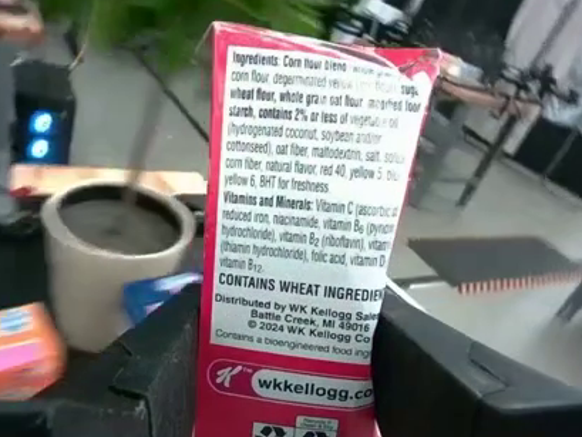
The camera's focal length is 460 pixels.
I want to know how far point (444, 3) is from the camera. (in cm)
It's about 359.5 cm away.
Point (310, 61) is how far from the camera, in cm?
Close to 7.6 cm.
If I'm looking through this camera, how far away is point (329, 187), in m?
0.077 m.
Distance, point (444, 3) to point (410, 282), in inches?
Straight line: 91.8 in.
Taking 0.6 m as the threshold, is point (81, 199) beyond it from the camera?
No.
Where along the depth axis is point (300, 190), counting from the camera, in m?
Roughly 0.077 m.
